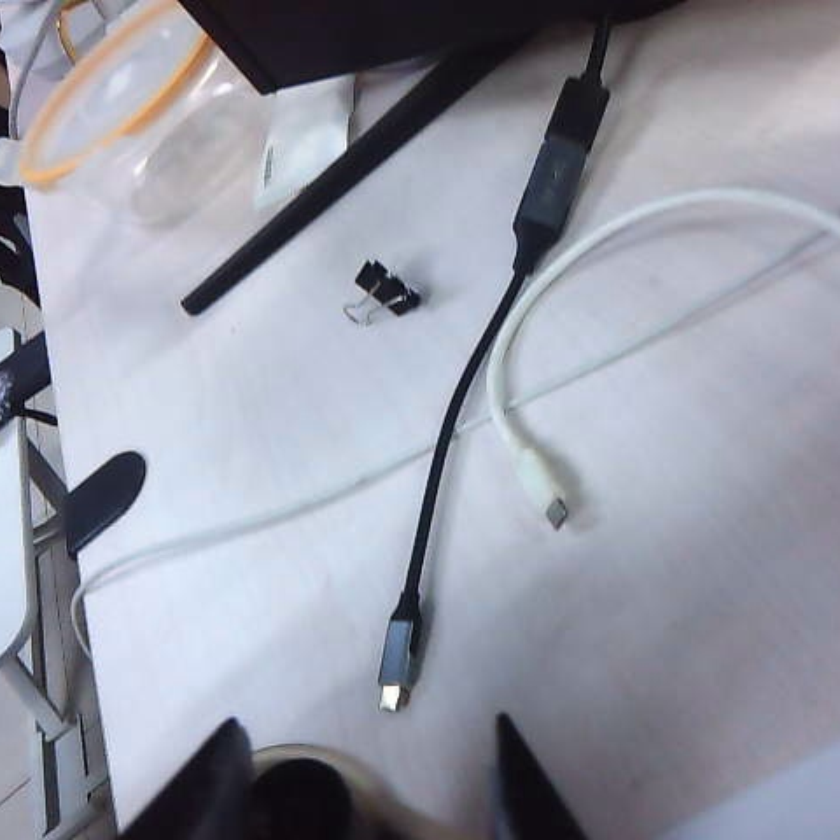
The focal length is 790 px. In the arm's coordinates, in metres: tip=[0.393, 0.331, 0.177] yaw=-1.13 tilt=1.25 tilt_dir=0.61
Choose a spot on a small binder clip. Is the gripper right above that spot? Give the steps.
Small binder clip: at (382, 291)
Spot straight below the gripper: below the image
Error right in the image ≈ -0.085 m
Error up in the image ≈ 0.223 m
Image right, in the arm's axes = (cos(yaw), sin(yaw)) = (cos(-1.13), sin(-1.13)) = (0.427, -0.904)
Image up, in the arm's axes = (-sin(yaw), cos(yaw)) = (0.904, 0.427)
Move = error right × image right + error up × image up = -0.085 × (0.427, -0.904) + 0.223 × (0.904, 0.427) = (0.165, 0.172) m
Target = tip + move = (0.393, 0.331) + (0.165, 0.172) = (0.558, 0.503) m
Distance to move = √(0.165² + 0.172²) = 0.238 m
Lined up (within 0.02 m)? 0.238 ≥ 0.02, so no
